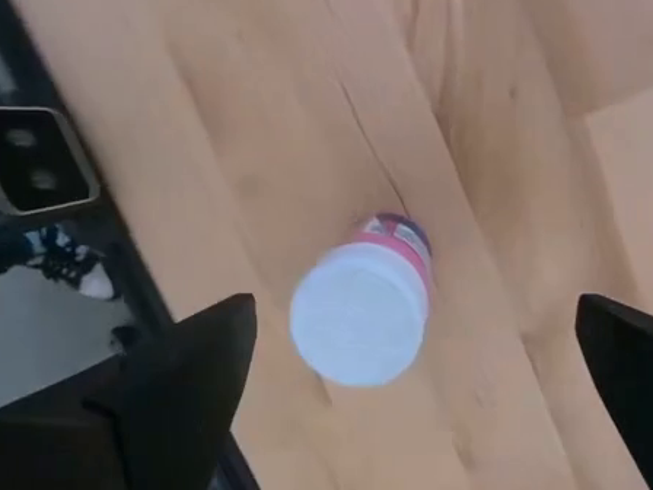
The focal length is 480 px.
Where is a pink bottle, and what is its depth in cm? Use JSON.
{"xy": [362, 311], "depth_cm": 12.8}
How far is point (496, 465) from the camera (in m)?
0.217
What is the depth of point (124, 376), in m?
0.066
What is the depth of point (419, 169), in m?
0.195
